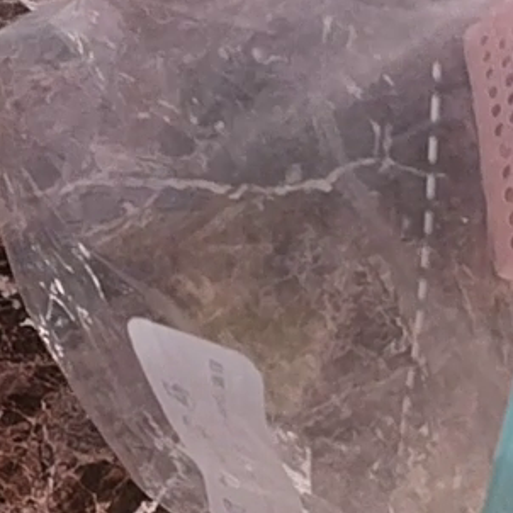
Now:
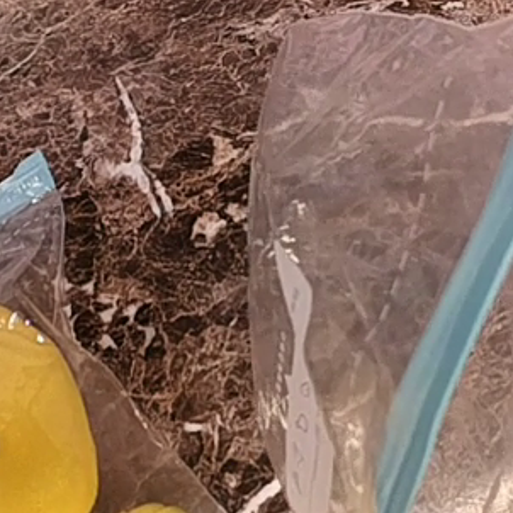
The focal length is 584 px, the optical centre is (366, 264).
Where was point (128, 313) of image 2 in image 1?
out of view
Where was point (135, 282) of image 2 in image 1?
out of view
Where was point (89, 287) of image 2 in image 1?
out of view
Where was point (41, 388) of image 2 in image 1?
out of view
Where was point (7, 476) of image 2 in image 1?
out of view
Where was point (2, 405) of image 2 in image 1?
out of view
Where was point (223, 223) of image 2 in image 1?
out of view
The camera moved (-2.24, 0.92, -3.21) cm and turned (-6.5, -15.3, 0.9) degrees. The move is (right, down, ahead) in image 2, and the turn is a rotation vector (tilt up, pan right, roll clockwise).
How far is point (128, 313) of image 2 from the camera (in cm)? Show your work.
Same point in image 1: out of view, so can't triangulate
Estimated depth ≈ 22.1 cm
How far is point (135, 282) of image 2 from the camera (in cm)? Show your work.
Same point in image 1: out of view, so can't triangulate
Estimated depth ≈ 22.4 cm
